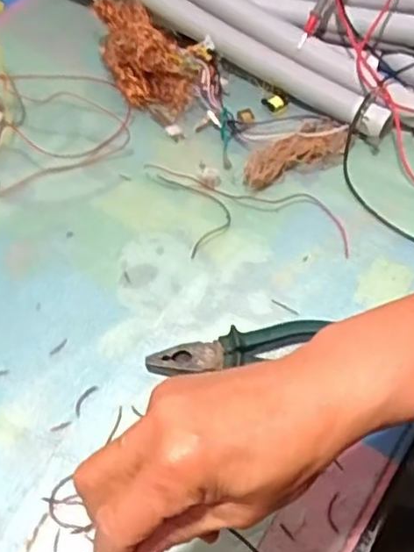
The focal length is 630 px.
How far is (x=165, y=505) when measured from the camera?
0.25 meters

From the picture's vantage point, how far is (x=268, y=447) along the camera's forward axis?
0.846 ft

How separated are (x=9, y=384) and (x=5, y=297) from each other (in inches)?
3.30

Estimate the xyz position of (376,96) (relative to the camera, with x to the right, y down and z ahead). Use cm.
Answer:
(17.2, -17.9, 63.8)

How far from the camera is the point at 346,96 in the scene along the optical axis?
0.66 meters

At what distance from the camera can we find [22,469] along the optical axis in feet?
1.64

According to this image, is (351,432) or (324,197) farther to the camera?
(324,197)

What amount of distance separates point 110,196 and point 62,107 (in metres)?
0.13

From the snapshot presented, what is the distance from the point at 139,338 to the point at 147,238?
10.6 cm

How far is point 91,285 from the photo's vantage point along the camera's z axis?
22.98 inches

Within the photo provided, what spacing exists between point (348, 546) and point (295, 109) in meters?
0.44

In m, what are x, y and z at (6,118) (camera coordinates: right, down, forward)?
(-0.205, -0.161, 0.691)

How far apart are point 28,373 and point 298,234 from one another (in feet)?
0.89

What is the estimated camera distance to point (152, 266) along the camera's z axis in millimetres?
593

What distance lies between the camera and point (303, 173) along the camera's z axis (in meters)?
0.64

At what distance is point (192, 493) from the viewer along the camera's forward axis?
25.0 centimetres

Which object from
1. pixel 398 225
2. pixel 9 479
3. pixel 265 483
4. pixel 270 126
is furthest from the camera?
pixel 270 126

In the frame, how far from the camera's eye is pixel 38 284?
58.5cm

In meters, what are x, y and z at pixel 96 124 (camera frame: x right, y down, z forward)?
(-0.112, -0.155, 0.685)

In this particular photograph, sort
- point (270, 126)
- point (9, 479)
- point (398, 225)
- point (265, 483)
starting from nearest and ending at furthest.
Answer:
point (265, 483)
point (9, 479)
point (398, 225)
point (270, 126)

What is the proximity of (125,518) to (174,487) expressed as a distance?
25mm

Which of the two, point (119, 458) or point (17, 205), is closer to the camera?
point (119, 458)

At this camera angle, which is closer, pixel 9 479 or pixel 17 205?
pixel 9 479
